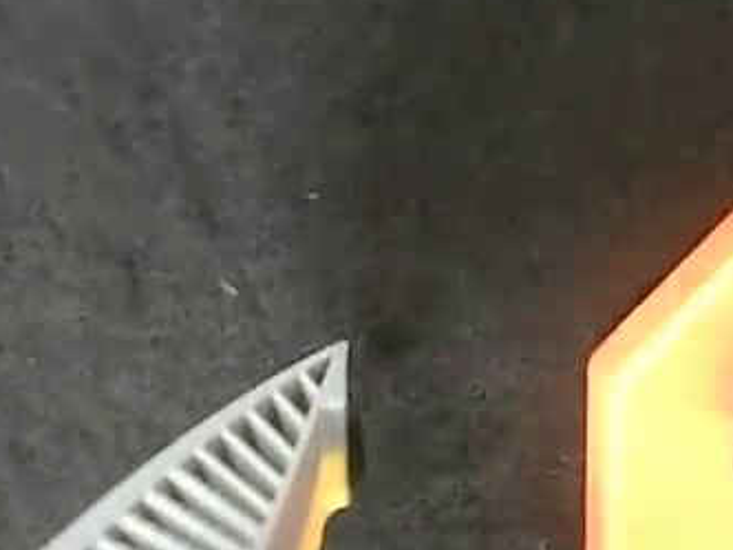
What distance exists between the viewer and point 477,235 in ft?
0.391

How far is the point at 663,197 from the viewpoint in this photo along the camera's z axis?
4.56 inches

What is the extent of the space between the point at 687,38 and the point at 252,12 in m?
0.048

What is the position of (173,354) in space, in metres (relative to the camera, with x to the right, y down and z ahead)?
(-0.024, 0.010, 0.128)

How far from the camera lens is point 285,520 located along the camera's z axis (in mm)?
100

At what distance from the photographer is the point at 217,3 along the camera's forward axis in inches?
4.31

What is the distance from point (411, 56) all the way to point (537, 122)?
0.016m

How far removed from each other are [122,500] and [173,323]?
0.031 metres

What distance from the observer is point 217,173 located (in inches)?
4.64

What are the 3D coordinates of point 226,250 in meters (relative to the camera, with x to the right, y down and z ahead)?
(-0.017, -0.003, 0.122)

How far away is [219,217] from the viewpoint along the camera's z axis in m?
0.120

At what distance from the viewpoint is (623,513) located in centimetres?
12.4

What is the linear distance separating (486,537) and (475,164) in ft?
0.177

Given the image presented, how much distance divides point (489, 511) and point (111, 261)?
60mm

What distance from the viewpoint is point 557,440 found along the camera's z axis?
0.131m

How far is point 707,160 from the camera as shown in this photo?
0.114 meters

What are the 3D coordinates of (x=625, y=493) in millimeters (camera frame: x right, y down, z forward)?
(32, 27, 122)
